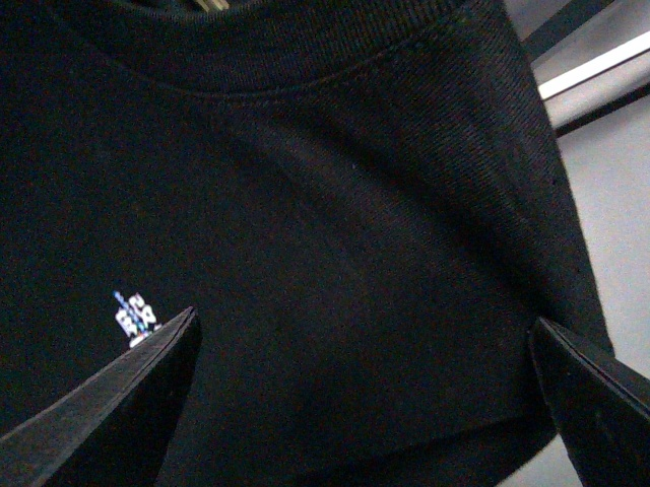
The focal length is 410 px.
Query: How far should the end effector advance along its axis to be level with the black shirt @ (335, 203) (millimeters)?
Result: Something like 18 mm.
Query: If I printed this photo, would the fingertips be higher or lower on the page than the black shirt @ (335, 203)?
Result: In the photo, the fingertips appear lower than the black shirt @ (335, 203).
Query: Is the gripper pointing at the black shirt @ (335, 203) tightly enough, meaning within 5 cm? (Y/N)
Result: Y
